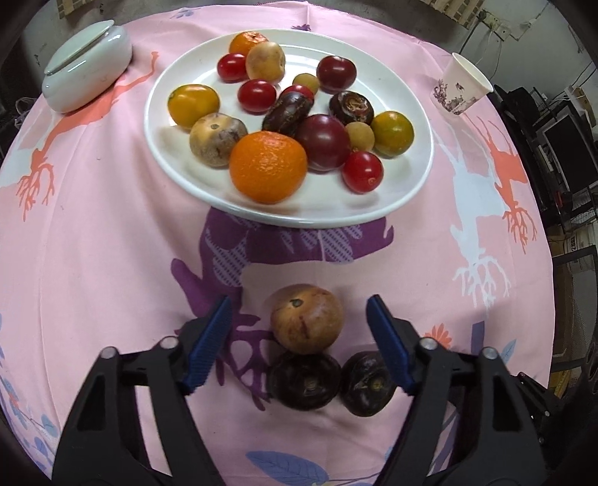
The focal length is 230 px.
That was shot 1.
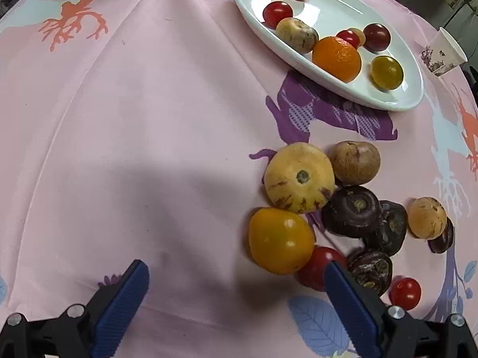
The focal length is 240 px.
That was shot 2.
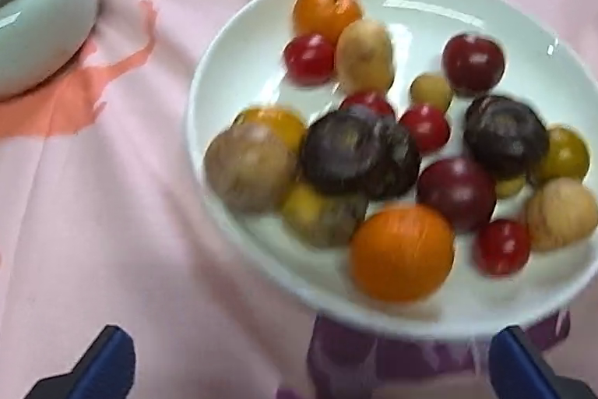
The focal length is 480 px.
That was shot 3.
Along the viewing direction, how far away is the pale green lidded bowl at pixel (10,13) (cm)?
approx. 23.8 centimetres
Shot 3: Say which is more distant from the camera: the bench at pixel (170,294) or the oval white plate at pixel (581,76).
the oval white plate
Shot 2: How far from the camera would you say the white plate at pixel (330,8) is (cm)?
approx. 25.0 centimetres
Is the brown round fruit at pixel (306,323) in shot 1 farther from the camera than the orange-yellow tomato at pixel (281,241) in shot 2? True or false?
false
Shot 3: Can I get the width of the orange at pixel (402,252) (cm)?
approx. 4.7 centimetres
